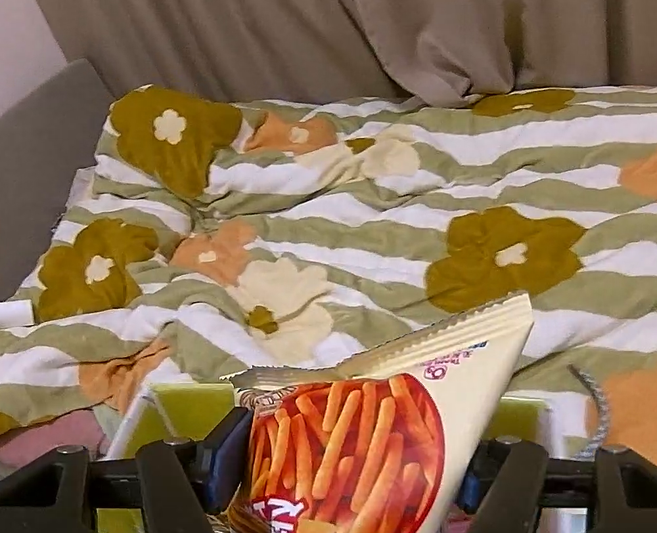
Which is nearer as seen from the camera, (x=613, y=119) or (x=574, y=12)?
(x=613, y=119)

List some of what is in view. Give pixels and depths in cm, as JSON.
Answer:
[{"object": "flowered quilt", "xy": [592, 213], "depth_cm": 70.2}, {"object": "yellow-green box", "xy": [189, 407], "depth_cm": 29.0}]

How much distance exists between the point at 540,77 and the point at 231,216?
81.0 centimetres

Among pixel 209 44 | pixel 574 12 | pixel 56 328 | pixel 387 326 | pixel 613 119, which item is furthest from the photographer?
pixel 209 44

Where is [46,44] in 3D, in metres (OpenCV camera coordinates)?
(-0.887, -0.723, 1.253)

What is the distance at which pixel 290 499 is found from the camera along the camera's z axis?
0.324ft

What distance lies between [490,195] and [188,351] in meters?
0.57

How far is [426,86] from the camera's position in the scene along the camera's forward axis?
1055mm

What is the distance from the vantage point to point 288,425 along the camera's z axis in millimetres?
110

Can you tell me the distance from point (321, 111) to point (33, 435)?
1.00m

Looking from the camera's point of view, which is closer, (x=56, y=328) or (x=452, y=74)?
(x=56, y=328)

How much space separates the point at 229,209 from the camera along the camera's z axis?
1015 mm

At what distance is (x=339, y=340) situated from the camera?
66.5 centimetres

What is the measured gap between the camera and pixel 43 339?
723 millimetres

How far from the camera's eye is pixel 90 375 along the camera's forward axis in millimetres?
711

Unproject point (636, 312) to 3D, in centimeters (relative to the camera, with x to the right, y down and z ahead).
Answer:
(40.7, 5.4, 55.4)

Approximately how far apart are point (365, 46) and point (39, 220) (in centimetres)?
94.5

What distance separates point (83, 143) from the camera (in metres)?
1.26
